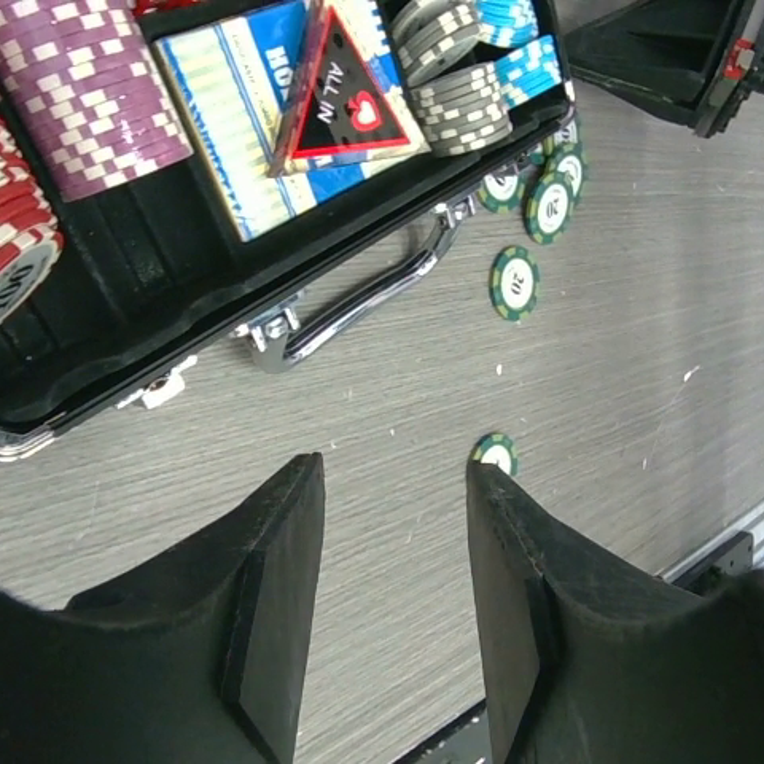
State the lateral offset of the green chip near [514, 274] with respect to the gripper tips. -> right by 2.5in
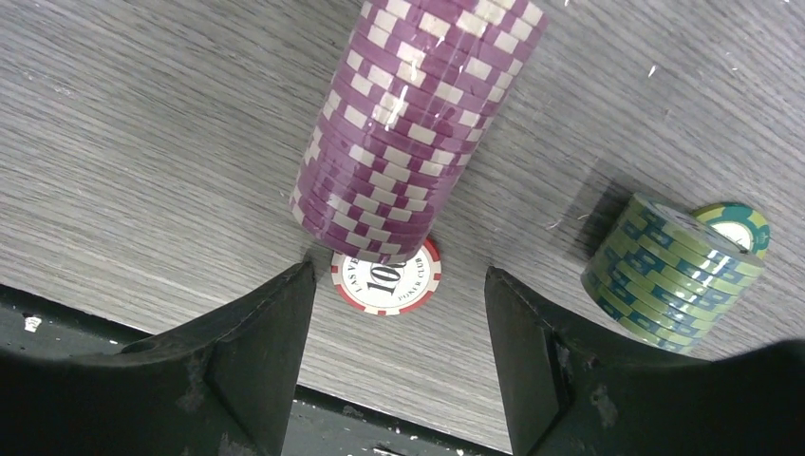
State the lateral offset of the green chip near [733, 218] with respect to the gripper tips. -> right by 4.7in
